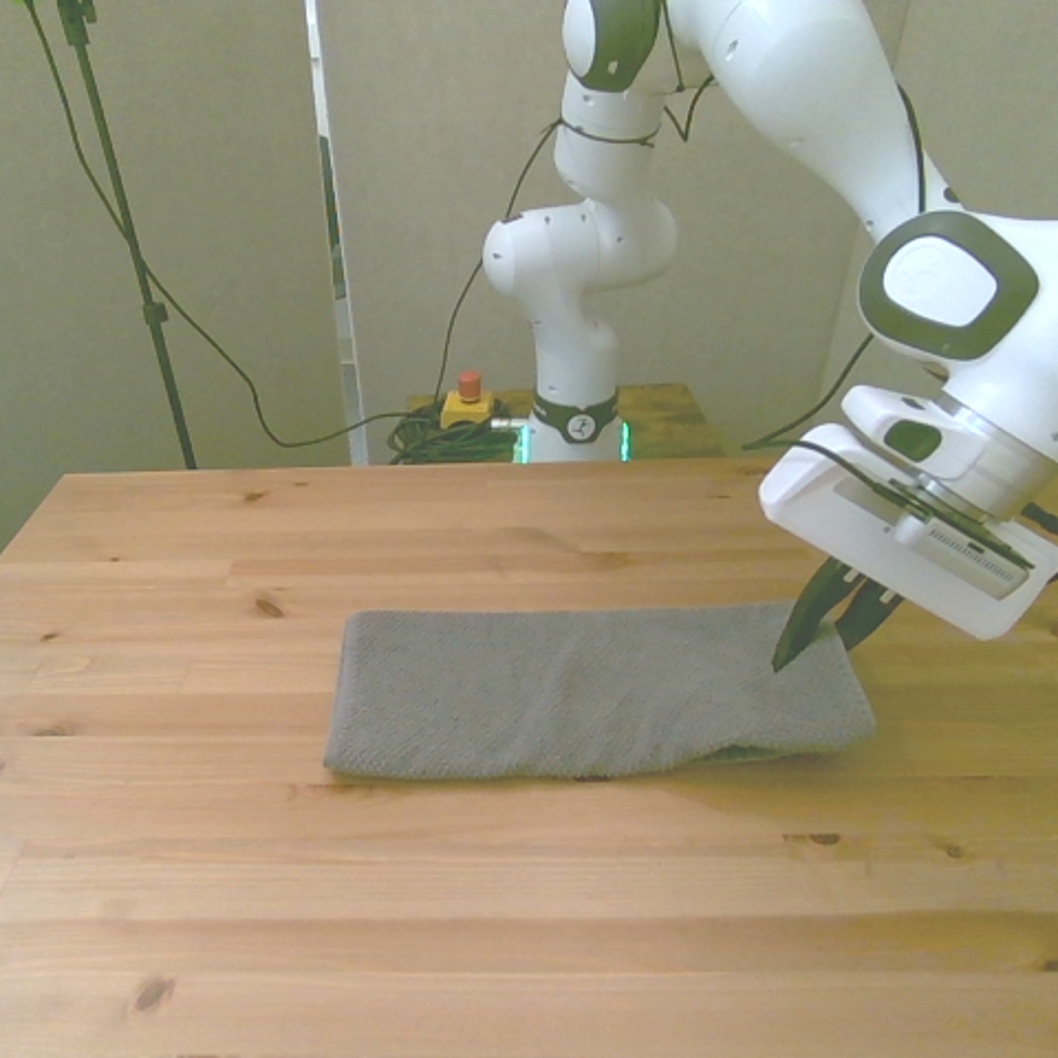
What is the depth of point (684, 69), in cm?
77.8
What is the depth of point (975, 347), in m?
0.52
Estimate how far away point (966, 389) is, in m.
0.54
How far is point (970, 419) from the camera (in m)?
0.53
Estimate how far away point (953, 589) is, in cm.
58.3
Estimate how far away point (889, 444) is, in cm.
53.3
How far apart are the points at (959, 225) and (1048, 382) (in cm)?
11.1
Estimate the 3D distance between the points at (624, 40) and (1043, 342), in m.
0.43
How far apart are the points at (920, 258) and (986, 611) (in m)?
0.24
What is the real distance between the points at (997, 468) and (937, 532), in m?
0.06
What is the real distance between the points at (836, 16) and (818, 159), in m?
0.10
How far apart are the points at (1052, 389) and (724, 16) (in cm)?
36.9
